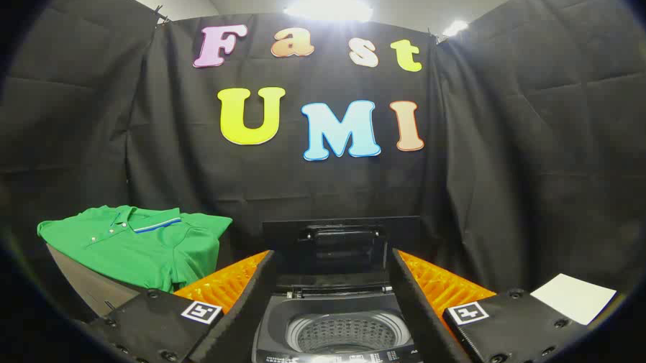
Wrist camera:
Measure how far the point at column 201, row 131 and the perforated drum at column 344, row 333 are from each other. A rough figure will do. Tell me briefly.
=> I'd say 1077 mm.
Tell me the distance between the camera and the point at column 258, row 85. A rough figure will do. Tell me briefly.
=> It's 1059 mm away.
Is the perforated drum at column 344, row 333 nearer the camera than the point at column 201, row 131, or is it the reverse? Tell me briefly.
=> The perforated drum at column 344, row 333, it seems.
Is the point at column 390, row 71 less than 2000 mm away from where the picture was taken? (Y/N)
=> Y
